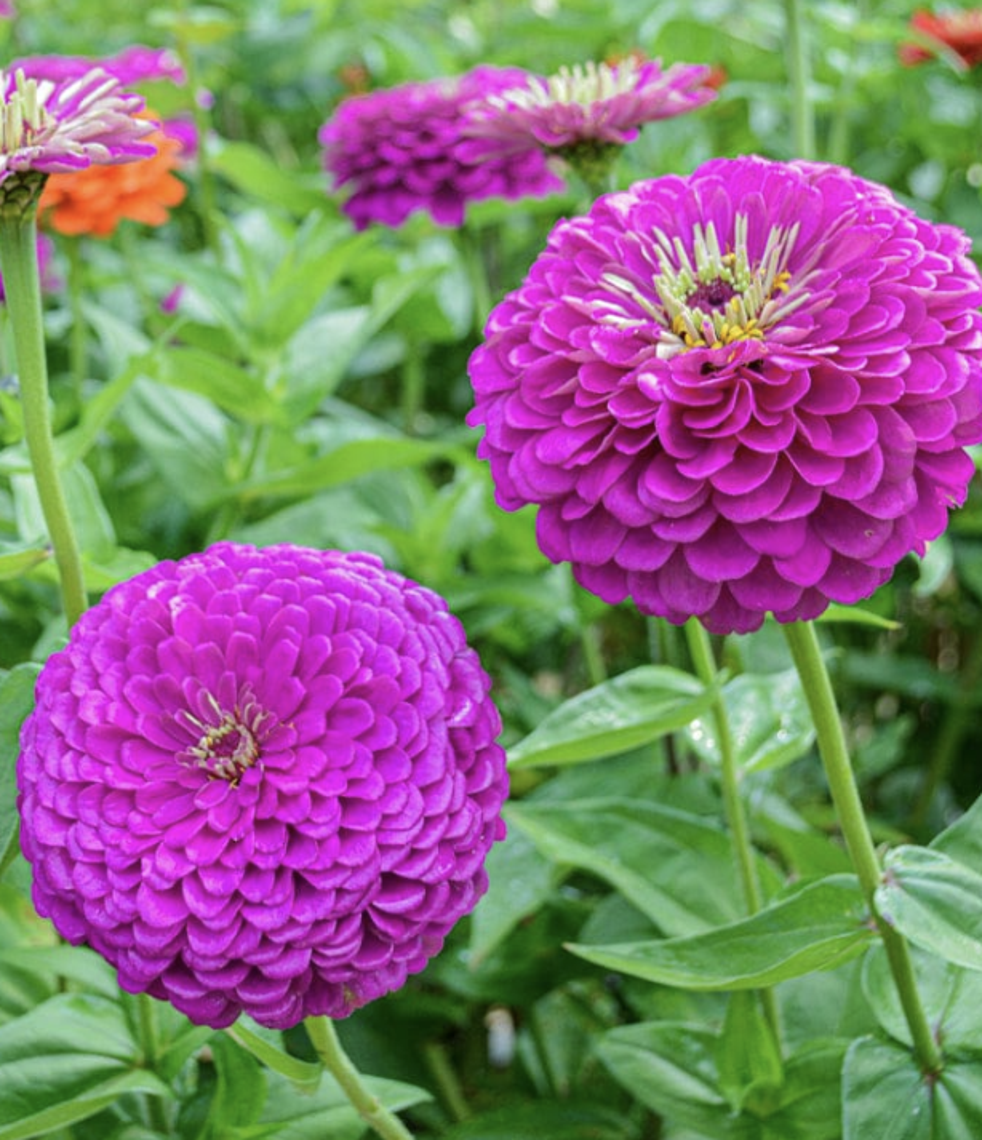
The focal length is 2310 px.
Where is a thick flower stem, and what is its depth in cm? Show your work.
Position in the image: (858, 830)
Edges: (794, 622), (931, 1073)
Size in the image = √((931 - 794)² + (1073 - 622)²) = 471 px
Physical size ≈ 9.8 cm
Depth = focal length · physical size / size in the image = 2310 · 9.8 / 471 = 48.1 cm
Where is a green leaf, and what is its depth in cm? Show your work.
Position in the image: (752, 942)
Edges: (573, 952), (864, 920)
Size in the image = √((864 - 573)² + (952 - 920)²) = 293 px
Physical size ≈ 6.1 cm
Depth = focal length · physical size / size in the image = 2310 · 6.1 / 293 = 48.1 cm
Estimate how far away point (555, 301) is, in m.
0.458
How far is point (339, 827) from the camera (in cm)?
43.0
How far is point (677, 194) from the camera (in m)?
0.482
